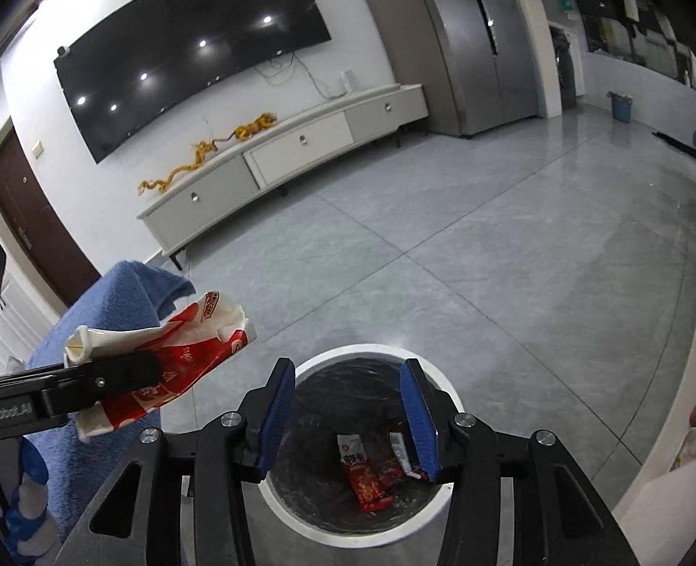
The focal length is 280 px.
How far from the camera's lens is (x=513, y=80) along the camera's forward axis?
1.29 meters

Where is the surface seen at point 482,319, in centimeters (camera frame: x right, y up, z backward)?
(31.7, -8.5, -60.9)

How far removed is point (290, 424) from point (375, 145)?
1.86 m

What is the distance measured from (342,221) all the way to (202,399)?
0.84m

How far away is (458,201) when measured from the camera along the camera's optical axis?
99.1 cm

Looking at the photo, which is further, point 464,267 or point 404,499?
point 464,267

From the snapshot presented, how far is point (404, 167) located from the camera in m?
1.37

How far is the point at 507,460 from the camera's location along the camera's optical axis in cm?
6.4

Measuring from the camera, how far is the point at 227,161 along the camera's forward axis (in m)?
1.23

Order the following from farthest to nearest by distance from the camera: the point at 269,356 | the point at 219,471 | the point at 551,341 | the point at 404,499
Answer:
the point at 269,356
the point at 551,341
the point at 404,499
the point at 219,471

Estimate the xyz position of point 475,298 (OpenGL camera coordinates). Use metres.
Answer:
(0.320, -0.038, -0.659)

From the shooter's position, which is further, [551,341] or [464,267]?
[464,267]

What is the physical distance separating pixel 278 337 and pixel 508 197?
964mm

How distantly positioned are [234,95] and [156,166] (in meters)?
0.61

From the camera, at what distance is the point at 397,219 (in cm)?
102.0

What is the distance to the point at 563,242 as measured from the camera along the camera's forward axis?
0.68 metres

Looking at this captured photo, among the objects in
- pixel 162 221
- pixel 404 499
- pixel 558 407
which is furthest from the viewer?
pixel 162 221

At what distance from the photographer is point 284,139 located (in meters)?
1.31

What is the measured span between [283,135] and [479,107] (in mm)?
1163

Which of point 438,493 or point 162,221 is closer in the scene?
point 438,493

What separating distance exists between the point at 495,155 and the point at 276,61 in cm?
135.0

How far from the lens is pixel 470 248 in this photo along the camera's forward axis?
793mm

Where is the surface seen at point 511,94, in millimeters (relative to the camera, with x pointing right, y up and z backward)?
(1097, 1287, -1350)
